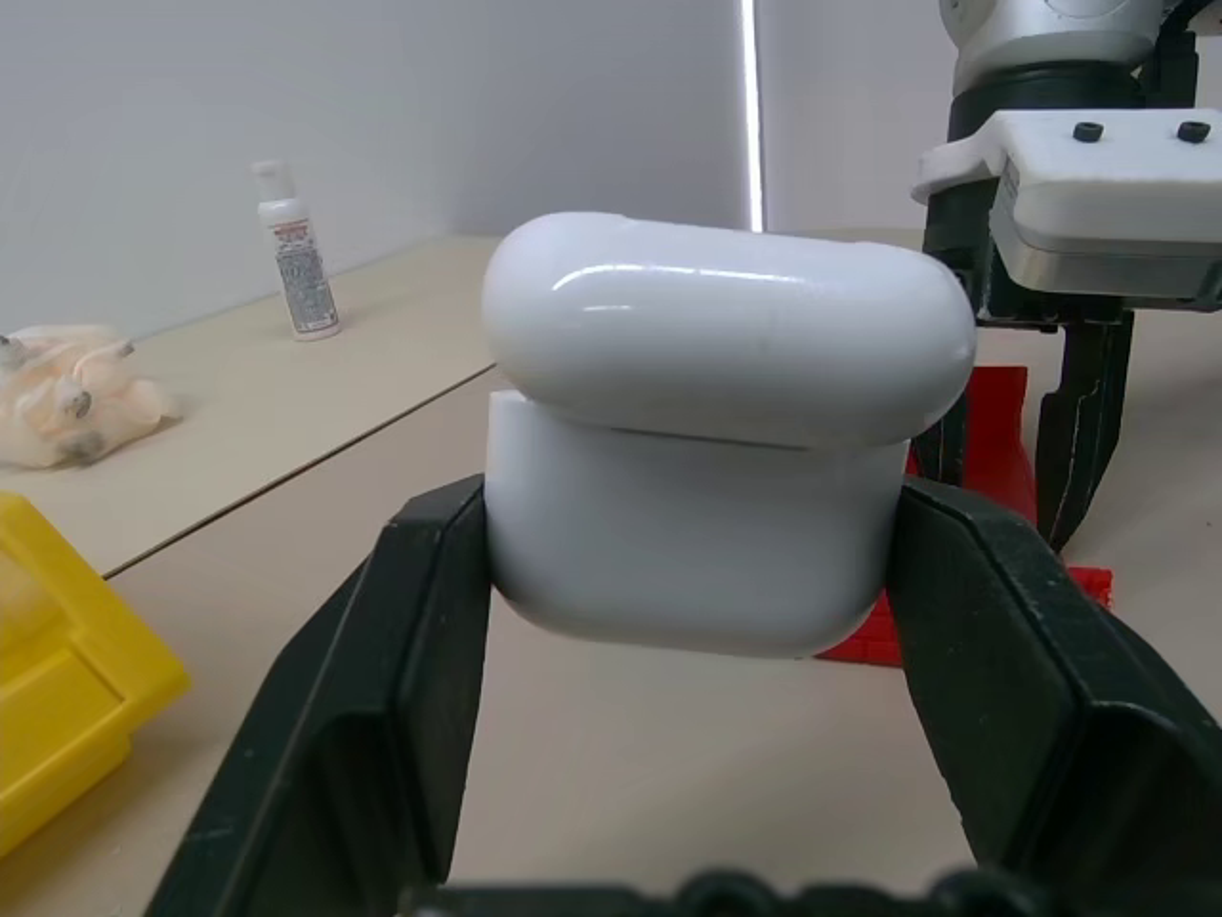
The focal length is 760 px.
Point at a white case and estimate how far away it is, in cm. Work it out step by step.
Pixel: (713, 455)
Edges: (489, 415), (903, 460)
Size in the image = √((903 − 489)² + (460 − 415)²) = 416 px
Real size ≈ 4.8 cm
Depth = focal length × real size / size in the image = 760 × 4.8 / 416 = 8.8 cm
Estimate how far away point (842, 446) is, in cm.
7.7
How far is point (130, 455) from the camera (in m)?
0.404
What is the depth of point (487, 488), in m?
0.091
